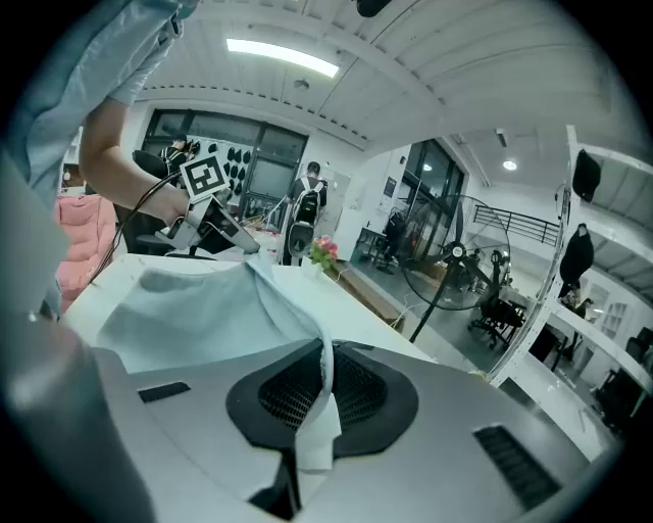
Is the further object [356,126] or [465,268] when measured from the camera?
[356,126]

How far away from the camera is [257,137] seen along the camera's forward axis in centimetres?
242.8

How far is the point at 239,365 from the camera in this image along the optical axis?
67 mm

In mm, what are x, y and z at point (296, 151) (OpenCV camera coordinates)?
(-653, -2367, 2780)

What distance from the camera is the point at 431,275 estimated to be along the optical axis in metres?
0.975

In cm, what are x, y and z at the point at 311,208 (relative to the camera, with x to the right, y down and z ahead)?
(-19.4, -68.1, 181.6)

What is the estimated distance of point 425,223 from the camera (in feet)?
3.199

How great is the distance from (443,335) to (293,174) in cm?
363.8

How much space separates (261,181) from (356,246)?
241.9 centimetres

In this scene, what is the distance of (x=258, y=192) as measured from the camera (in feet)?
9.251

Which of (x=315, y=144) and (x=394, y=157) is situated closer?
(x=315, y=144)

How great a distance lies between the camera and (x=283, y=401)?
6.7cm

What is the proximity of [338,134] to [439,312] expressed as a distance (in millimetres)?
3622

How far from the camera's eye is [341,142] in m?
2.685

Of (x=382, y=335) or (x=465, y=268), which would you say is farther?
(x=465, y=268)

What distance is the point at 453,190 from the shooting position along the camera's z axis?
4630 millimetres

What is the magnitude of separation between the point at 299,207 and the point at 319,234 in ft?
3.449
